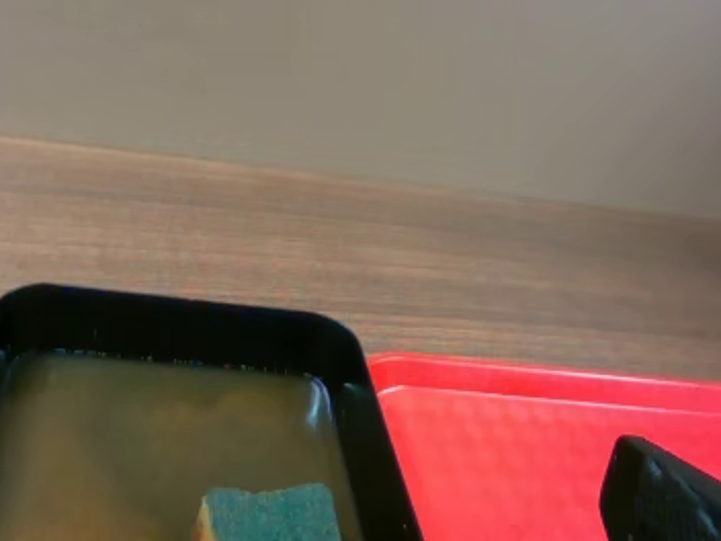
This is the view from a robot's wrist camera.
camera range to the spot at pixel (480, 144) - 683 millimetres
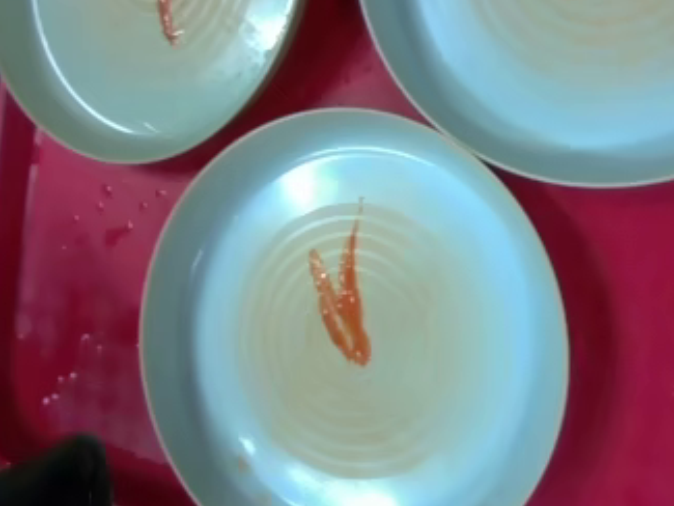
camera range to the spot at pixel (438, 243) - 260 millimetres
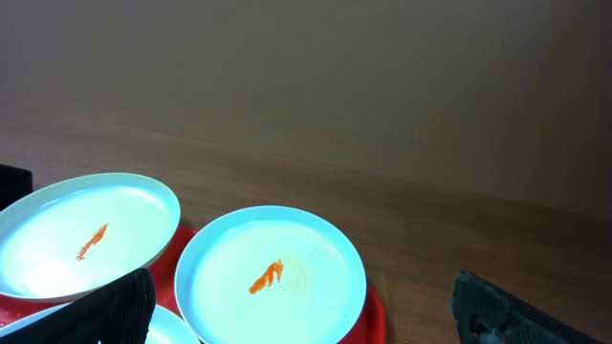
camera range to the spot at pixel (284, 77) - 575 millimetres
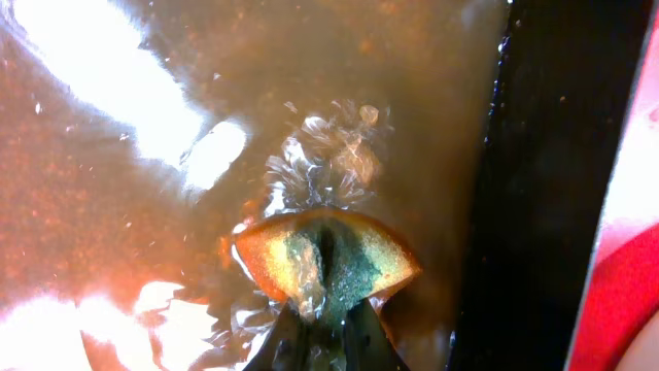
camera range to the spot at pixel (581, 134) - 71 millimetres
